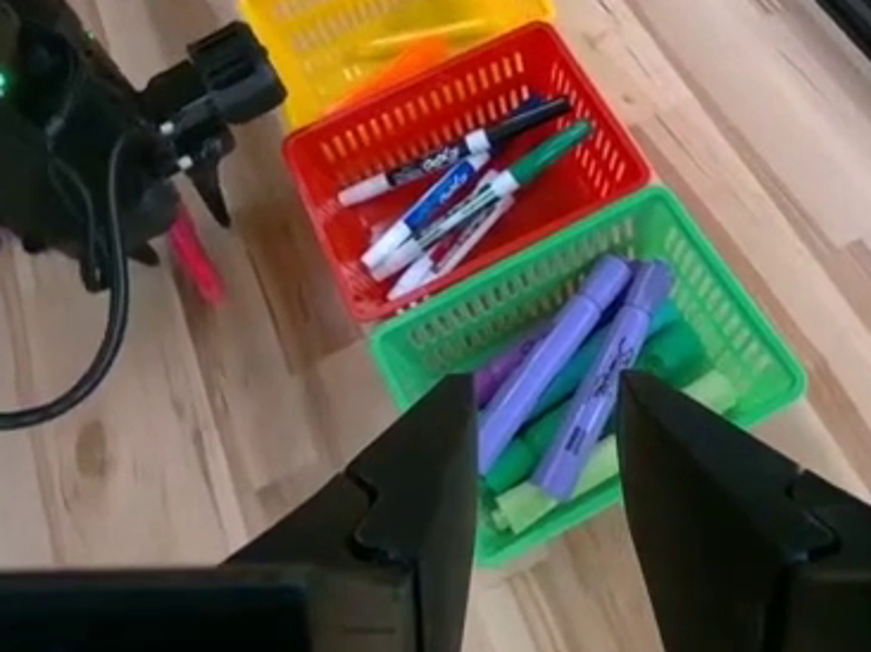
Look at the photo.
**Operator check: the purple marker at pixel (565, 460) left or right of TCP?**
right

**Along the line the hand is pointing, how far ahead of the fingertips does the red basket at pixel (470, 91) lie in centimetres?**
32.4 cm

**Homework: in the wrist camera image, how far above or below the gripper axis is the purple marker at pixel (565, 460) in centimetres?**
down: 13.4 cm

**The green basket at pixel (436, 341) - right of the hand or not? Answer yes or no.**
no

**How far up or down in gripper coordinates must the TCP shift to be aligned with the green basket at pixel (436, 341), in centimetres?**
down: 10.3 cm

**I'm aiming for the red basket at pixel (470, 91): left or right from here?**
left

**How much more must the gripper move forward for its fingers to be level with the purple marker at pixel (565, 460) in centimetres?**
17.9 cm

